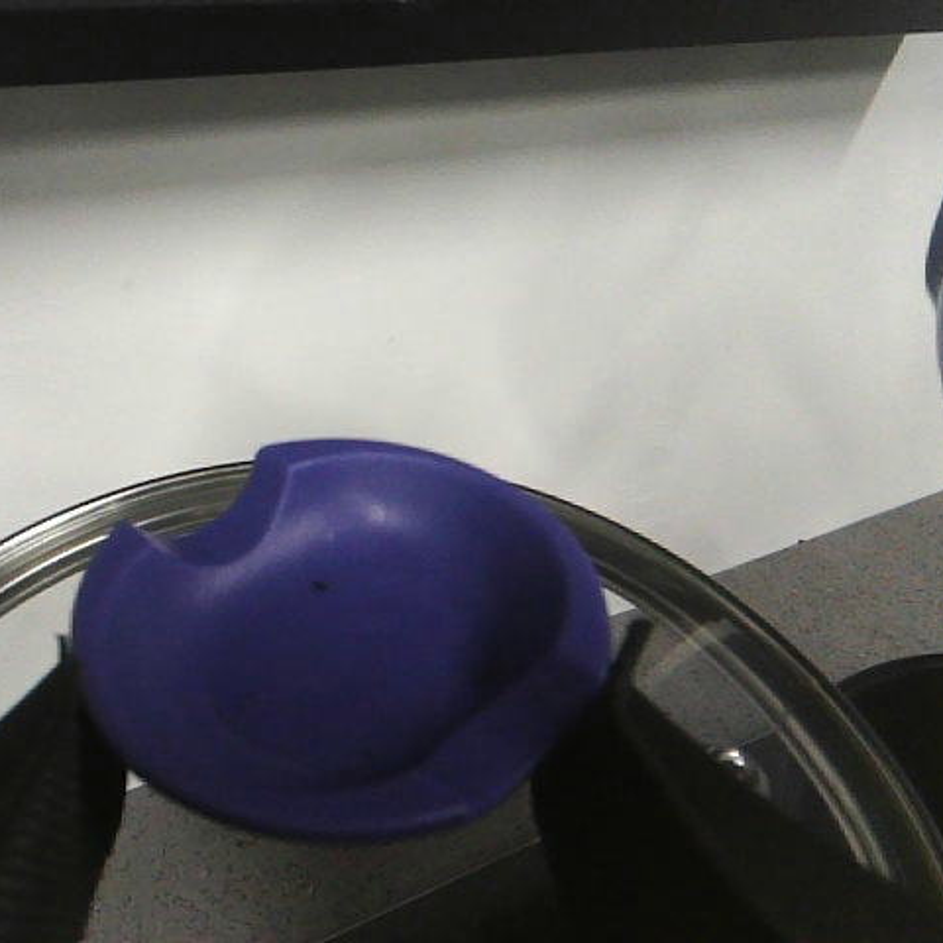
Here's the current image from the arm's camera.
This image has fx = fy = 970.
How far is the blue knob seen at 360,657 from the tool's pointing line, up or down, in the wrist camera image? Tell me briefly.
Just 0.7 cm up.

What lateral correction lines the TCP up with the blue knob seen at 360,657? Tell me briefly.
0.3 cm right.

